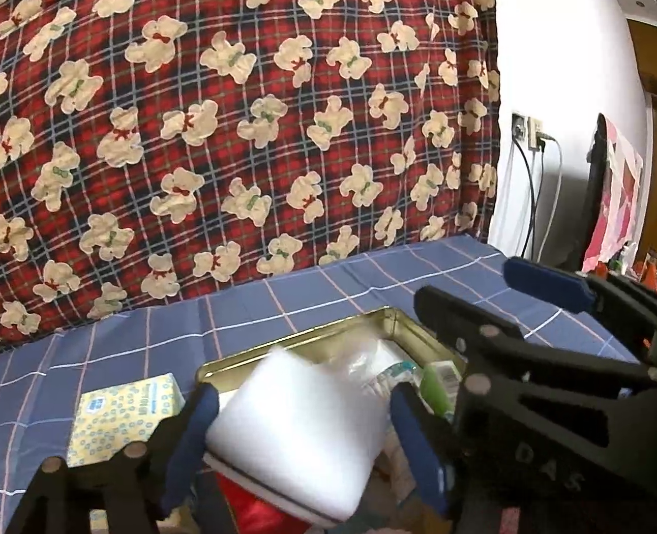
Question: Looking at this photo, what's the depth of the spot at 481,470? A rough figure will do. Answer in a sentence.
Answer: The spot at 481,470 has a depth from the camera of 6 cm.

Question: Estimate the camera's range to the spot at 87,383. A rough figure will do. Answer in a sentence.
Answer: The camera is separated from the spot at 87,383 by 26 cm.

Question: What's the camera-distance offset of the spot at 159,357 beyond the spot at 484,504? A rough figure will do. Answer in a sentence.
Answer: The distance from the camera to the spot at 159,357 minus the distance to the spot at 484,504 comes out to 26 cm.

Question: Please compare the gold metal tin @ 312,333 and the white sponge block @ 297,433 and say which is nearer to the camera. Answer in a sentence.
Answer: When the gold metal tin @ 312,333 and the white sponge block @ 297,433 are compared by distance to the camera, the closer is the white sponge block.

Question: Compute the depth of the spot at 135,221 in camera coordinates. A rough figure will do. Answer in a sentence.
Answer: The camera is separated from the spot at 135,221 by 34 cm.

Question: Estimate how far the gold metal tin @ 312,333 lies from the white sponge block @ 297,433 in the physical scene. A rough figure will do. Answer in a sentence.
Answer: Measured point to point, the white sponge block @ 297,433 and the gold metal tin @ 312,333 are 18 cm apart.

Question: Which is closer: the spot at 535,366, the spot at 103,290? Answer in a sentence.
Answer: Weighing the spot at 535,366 against the spot at 103,290 for camera distance, the nearer is the spot at 535,366.

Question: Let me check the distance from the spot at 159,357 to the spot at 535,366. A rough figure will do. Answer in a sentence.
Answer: The distance separating the spot at 159,357 and the spot at 535,366 is roughly 35 cm.

